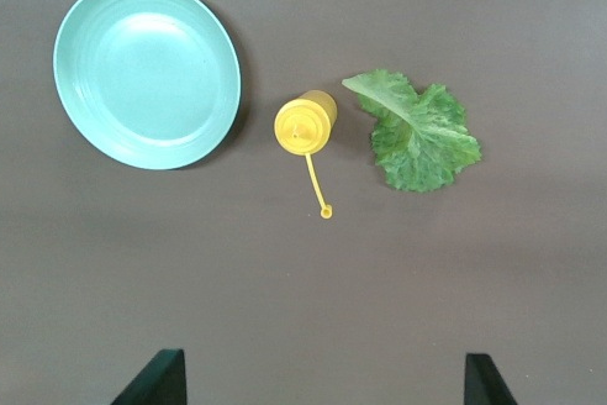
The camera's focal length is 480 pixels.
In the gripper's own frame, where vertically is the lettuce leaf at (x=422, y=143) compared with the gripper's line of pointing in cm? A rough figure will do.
That's 7 centimeters up, gripper frame.
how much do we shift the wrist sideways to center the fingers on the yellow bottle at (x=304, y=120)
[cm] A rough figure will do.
3 centimeters left, approximately.
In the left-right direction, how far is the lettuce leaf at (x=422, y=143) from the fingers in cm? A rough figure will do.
My estimate is 8 centimeters right.
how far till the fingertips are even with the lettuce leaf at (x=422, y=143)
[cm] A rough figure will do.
Estimated 38 centimeters.
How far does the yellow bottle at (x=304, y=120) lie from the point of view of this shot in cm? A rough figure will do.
Around 39 centimeters.
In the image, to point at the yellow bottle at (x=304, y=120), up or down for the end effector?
Up, in its own frame.
